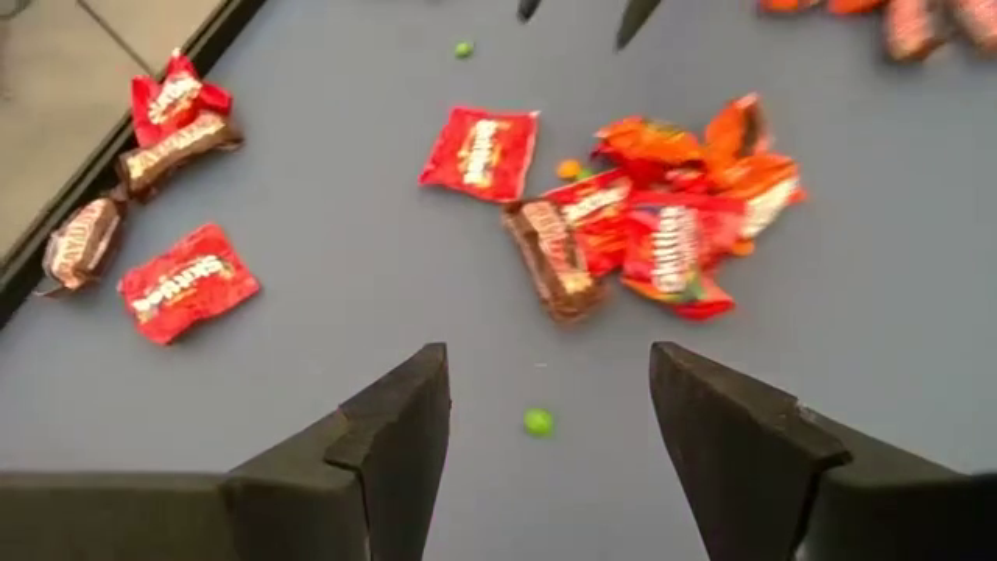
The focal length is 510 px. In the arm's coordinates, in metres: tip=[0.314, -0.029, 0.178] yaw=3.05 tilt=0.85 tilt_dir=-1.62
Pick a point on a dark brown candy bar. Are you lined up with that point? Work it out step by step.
Dark brown candy bar: at (569, 289)
Where the gripper would land, going straight down: (539, 484)
Offset right in the picture ≈ 0.020 m
Offset up in the picture ≈ 0.106 m
Picture right, in the arm's axes = (cos(yaw), sin(yaw)) = (cos(3.05), sin(3.05)) = (-0.996, 0.091)
Picture up, in the arm's axes = (-sin(yaw), cos(yaw)) = (-0.091, -0.996)
Move = offset right × picture right + offset up × picture up = 0.020 × (-0.996, 0.091) + 0.106 × (-0.091, -0.996) = (-0.030, -0.104) m
Target = tip + move = (0.314, -0.029) + (-0.030, -0.104) = (0.284, -0.133) m
Length of the move = √((-0.030)² + (-0.104)²) = 0.108 m
Lined up (within 0.02 m)? 0.108 ≥ 0.02, so no
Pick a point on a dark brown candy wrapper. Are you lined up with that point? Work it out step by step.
Dark brown candy wrapper: at (84, 242)
Where the gripper would land, going straight down: (539, 484)
Offset right in the picture ≈ -0.314 m
Offset up in the picture ≈ 0.158 m
Picture right, in the arm's axes = (cos(yaw), sin(yaw)) = (cos(3.05), sin(3.05)) = (-0.996, 0.091)
Picture up, in the arm's axes = (-sin(yaw), cos(yaw)) = (-0.091, -0.996)
Move = offset right × picture right + offset up × picture up = -0.314 × (-0.996, 0.091) + 0.158 × (-0.091, -0.996) = (0.298, -0.186) m
Target = tip + move = (0.314, -0.029) + (0.298, -0.186) = (0.612, -0.215) m
Length of the move = √(0.298² + (-0.186)²) = 0.351 m
Lined up (within 0.02 m)? 0.351 ≥ 0.02, so no
